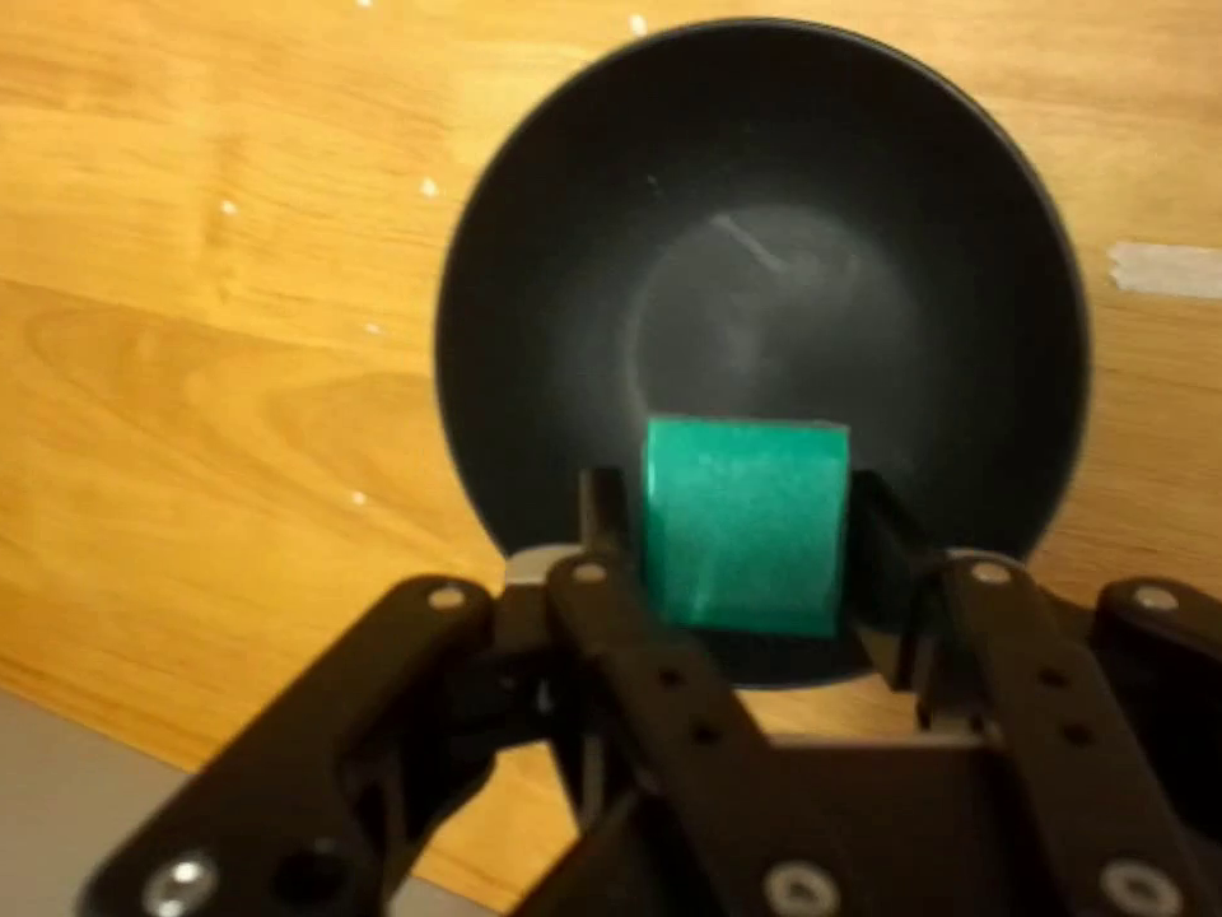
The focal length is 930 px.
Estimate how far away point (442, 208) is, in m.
0.34
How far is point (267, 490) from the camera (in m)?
0.39
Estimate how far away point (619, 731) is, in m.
0.09
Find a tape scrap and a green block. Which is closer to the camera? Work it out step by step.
Tape scrap: at (1199, 273), depth: about 24.6 cm
Green block: at (749, 525), depth: about 14.9 cm
Compare the depths: 14.9 < 24.6
Closer: green block
